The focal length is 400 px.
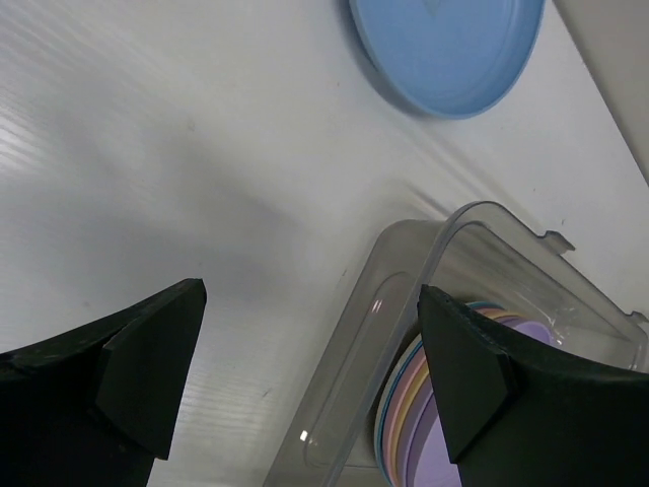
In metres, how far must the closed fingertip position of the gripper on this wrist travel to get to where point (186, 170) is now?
0.123

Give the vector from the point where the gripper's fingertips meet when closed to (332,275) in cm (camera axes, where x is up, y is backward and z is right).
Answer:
(-0.5, -15.2, 1.2)

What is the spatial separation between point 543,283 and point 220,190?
402mm

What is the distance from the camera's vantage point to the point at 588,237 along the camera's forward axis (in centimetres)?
51.0

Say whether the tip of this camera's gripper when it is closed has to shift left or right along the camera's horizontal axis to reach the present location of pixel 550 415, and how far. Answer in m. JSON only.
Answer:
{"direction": "right", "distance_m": 0.041}

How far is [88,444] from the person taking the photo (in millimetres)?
79

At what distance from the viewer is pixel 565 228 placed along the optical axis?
475 mm

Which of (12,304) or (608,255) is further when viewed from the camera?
(608,255)

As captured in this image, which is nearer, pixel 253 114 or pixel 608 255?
pixel 253 114

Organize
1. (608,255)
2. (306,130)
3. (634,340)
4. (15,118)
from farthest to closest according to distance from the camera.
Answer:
(608,255) → (634,340) → (306,130) → (15,118)

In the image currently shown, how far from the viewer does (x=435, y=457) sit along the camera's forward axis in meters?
0.303

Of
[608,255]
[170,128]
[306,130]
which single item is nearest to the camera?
[170,128]

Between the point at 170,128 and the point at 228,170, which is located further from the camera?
the point at 228,170

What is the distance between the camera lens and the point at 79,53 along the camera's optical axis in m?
0.189

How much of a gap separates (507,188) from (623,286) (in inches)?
14.60

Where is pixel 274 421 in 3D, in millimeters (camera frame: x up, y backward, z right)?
(-133, -303, -38)

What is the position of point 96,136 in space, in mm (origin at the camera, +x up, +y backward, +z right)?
(56, -200, -116)

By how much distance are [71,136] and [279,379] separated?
0.206m

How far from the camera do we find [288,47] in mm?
244

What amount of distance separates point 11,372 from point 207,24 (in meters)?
0.209

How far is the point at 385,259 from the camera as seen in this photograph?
325mm

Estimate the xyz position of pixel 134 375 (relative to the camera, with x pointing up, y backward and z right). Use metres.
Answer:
(-0.032, -0.098, -0.047)

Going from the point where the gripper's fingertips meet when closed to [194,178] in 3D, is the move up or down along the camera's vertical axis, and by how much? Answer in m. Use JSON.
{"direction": "up", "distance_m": 0.057}

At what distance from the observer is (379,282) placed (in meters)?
0.329

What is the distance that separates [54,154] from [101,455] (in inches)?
6.46

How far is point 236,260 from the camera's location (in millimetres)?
257

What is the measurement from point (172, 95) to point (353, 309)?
0.654 ft
